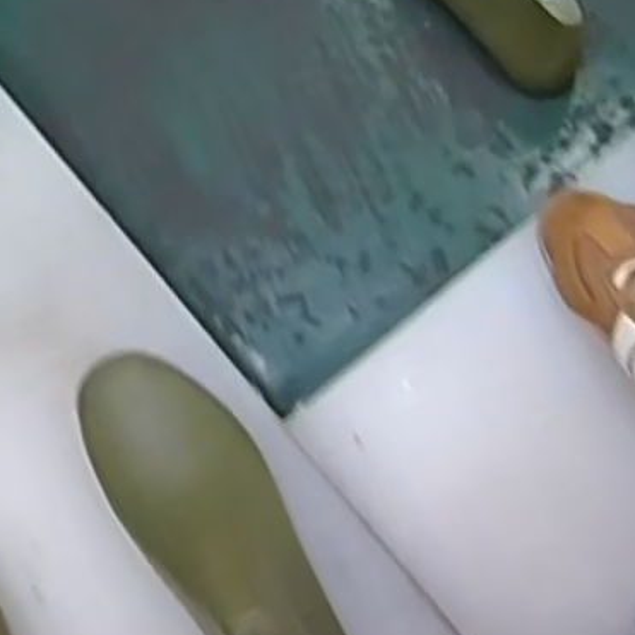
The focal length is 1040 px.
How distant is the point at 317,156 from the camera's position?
0.70 m

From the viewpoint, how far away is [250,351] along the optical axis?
67.0 cm

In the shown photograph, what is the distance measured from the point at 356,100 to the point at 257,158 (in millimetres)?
80

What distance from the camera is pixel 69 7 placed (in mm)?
713

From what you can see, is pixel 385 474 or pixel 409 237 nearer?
pixel 385 474

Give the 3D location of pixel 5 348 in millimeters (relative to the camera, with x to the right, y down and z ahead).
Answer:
(-182, 18, 620)

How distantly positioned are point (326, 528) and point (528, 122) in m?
0.31

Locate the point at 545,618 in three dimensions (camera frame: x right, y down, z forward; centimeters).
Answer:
(12.8, 16.9, 58.8)

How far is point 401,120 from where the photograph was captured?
0.70m

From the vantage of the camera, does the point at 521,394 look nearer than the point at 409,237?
Yes

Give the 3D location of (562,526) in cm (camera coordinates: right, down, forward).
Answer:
(14.1, 12.0, 59.8)

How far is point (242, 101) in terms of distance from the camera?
70.4cm

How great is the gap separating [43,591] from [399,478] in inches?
8.17

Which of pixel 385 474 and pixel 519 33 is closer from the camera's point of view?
pixel 385 474

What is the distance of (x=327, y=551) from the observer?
1.960 feet

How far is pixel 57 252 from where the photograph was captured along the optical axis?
639 mm

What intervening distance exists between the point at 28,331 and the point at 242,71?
22.8cm

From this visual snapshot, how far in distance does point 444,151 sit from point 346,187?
0.235 ft

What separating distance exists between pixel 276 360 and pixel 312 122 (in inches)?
6.54

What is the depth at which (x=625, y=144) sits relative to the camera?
693 mm

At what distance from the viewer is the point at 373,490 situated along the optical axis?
0.60m
